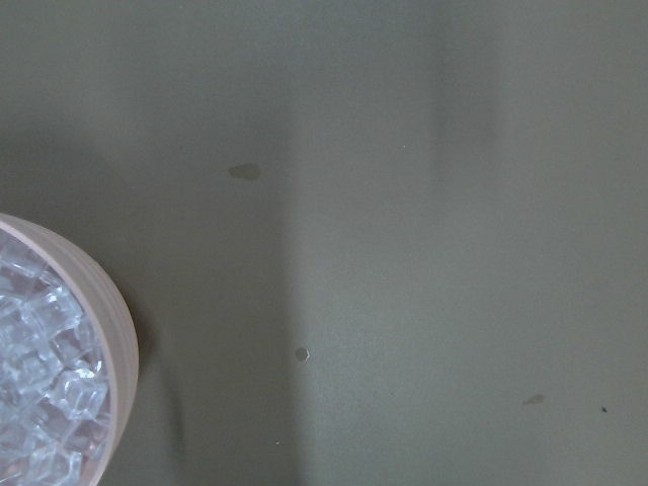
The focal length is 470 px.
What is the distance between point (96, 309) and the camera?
24.8 centimetres

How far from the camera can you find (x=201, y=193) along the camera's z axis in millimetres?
330

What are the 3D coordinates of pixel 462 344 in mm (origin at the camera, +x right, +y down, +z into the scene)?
(97, 73, 333)

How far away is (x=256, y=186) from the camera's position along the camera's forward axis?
327 mm

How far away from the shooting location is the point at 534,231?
1.052ft

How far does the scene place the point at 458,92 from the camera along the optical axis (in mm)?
313

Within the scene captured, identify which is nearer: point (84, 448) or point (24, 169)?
point (84, 448)

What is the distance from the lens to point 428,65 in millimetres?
312

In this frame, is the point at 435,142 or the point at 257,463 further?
the point at 257,463

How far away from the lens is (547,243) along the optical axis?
32.1cm

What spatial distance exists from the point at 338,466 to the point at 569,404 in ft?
0.567

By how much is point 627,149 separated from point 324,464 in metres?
0.306

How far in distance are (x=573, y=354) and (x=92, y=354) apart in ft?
1.060

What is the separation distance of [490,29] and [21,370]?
367mm

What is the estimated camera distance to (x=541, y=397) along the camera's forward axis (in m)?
0.334

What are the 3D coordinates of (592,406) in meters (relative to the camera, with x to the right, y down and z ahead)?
(0.191, 0.118, 0.333)

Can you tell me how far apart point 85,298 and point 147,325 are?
0.345ft

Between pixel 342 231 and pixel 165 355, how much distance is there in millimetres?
160

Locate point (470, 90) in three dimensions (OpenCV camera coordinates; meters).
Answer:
(0.097, -0.101, 0.312)

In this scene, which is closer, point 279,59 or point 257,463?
point 279,59

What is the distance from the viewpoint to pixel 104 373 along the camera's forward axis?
292mm
